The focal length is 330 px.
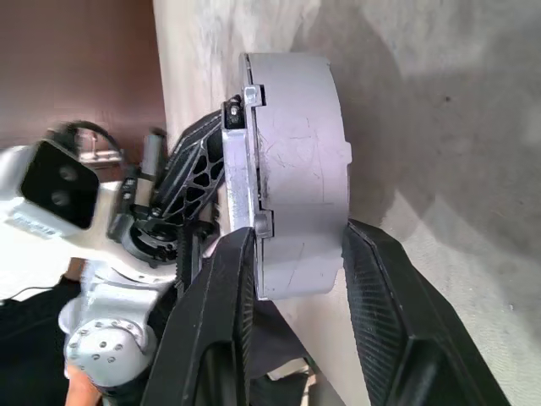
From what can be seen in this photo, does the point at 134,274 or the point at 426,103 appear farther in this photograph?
the point at 134,274

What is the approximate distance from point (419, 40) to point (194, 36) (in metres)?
0.30

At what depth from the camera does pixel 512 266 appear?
3.13 inches

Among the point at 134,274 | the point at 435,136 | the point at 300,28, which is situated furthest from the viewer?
the point at 134,274

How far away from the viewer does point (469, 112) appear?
0.08m

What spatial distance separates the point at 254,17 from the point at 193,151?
98 mm

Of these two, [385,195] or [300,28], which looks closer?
[385,195]

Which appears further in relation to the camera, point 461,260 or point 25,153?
point 25,153

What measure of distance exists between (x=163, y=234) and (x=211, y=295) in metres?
0.12

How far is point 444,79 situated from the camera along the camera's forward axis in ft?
0.28

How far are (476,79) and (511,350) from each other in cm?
6.9

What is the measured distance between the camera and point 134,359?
0.804 feet

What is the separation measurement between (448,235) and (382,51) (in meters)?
0.06

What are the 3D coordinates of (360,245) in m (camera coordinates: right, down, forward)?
(0.023, 0.011, 0.083)

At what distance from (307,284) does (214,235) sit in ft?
0.30

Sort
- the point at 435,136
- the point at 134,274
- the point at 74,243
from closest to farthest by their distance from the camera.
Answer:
the point at 435,136 → the point at 74,243 → the point at 134,274

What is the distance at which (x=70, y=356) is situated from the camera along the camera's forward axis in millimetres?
233

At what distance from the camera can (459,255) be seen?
0.305ft

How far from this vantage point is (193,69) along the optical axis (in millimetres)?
369

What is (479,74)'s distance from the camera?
77 millimetres

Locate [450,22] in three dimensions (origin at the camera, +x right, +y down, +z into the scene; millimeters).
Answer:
(45, -44, 81)

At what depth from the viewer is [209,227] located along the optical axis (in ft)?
0.61

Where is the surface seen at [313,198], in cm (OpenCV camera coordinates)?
(1.3, -0.1, 9.2)
